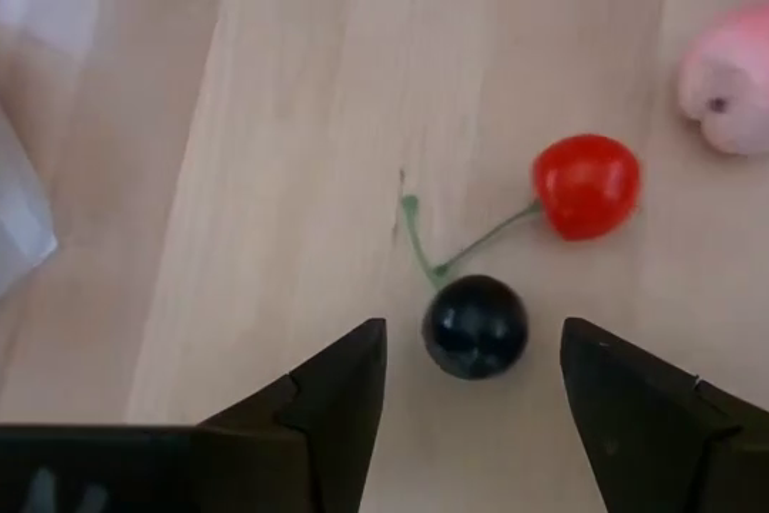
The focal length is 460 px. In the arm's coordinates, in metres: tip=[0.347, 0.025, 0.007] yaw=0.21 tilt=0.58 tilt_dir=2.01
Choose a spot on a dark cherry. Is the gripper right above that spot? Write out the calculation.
Dark cherry: at (476, 319)
Spot straight below the gripper: (464, 342)
Error right in the picture: about 0.003 m
Error up in the picture: about 0.004 m
Picture right, in the arm's axes = (cos(yaw), sin(yaw)) = (cos(0.21), sin(0.21)) = (0.978, 0.208)
Picture up, in the arm's axes = (-sin(yaw), cos(yaw)) = (-0.208, 0.978)
Move = error right * picture right + error up * picture up = 0.003 * (0.978, 0.208) + 0.004 * (-0.208, 0.978) = (0.002, 0.005) m
Goal = tip + move = (0.347, 0.025) + (0.002, 0.005) = (0.349, 0.030) m
Length of the move = sqrt(0.002^2 + 0.005^2) = 0.005 m
Lined up (within 0.02 m)? 0.005 < 0.02, so yes
